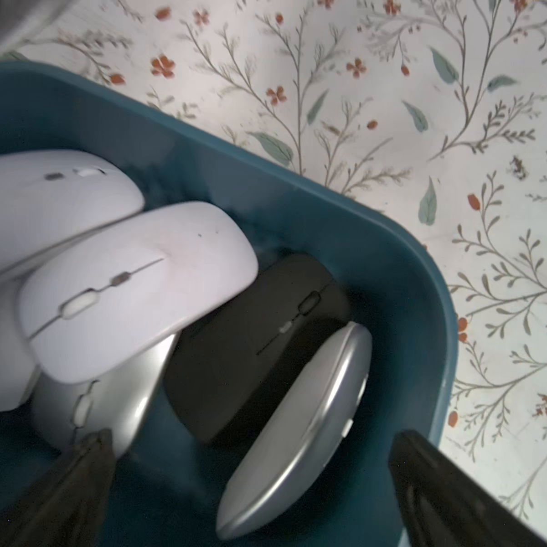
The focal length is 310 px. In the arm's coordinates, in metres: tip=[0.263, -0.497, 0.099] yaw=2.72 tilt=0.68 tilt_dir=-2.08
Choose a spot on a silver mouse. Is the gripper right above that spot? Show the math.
Silver mouse: pixel (303, 427)
Where the gripper would land: (238, 405)
Offset right in the image ≈ 0.025 m
Offset up in the image ≈ -0.002 m
Image right, in the arm's axes = (cos(yaw), sin(yaw)) = (cos(2.72), sin(2.72)) = (-0.912, 0.409)
Image up, in the arm's axes = (-sin(yaw), cos(yaw)) = (-0.409, -0.912)
Move = offset right × image right + offset up × image up = 0.025 × (-0.912, 0.409) + (-0.002) × (-0.409, -0.912) = (-0.022, 0.012) m
New position = tip + move = (0.263, -0.497) + (-0.022, 0.012) = (0.241, -0.485) m
Distance to move = √((-0.022)² + 0.012²) = 0.025 m
Lined up (within 0.02 m)? 0.025 ≥ 0.02, so no
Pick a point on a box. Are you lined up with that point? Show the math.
Box: pixel (401, 265)
Where the gripper would land: (238, 405)
Offset right in the image ≈ 0.069 m
Offset up in the image ≈ 0.059 m
Image right, in the arm's axes = (cos(yaw), sin(yaw)) = (cos(2.72), sin(2.72)) = (-0.912, 0.409)
Image up, in the arm's axes = (-sin(yaw), cos(yaw)) = (-0.409, -0.912)
Move = offset right × image right + offset up × image up = 0.069 × (-0.912, 0.409) + 0.059 × (-0.409, -0.912) = (-0.087, -0.026) m
New position = tip + move = (0.263, -0.497) + (-0.087, -0.026) = (0.176, -0.523) m
Distance to move = √((-0.087)² + (-0.026)²) = 0.091 m
Lined up (within 0.02 m)? 0.091 ≥ 0.02, so no
